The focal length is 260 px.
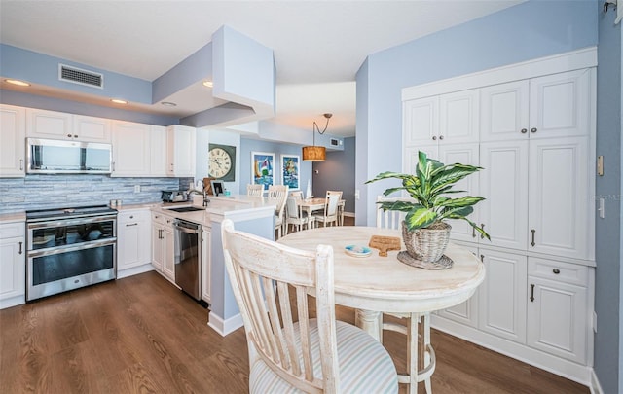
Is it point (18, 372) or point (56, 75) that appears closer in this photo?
point (18, 372)

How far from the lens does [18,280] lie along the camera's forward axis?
2.51m

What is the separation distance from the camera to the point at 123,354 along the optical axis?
6.07 feet

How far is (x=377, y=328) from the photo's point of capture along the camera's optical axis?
1422 mm

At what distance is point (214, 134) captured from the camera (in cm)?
504

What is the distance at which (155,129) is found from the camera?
12.2ft

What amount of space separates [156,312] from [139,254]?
1.24m

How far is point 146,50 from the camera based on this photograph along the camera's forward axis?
2504 millimetres

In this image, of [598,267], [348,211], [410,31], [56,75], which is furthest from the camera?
[348,211]

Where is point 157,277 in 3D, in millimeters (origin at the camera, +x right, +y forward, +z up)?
(-1949, 3254, -1021)

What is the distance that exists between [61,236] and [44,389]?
5.57 feet

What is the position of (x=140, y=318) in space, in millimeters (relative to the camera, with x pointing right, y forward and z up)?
(-1534, 2312, -1092)

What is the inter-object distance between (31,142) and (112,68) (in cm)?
114

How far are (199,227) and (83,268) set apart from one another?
5.27ft

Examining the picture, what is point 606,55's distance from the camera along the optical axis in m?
1.41

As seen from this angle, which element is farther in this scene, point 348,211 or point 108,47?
point 348,211

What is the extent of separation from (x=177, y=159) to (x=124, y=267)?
62.2 inches

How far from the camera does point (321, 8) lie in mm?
1912

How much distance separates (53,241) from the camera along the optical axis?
2646 millimetres

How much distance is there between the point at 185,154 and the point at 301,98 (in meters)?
1.99

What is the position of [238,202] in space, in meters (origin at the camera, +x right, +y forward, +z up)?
(-0.85, 3.00, -0.07)

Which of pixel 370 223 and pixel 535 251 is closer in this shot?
pixel 535 251

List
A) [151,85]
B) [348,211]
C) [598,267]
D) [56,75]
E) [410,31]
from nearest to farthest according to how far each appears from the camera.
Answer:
[598,267] < [410,31] < [56,75] < [151,85] < [348,211]
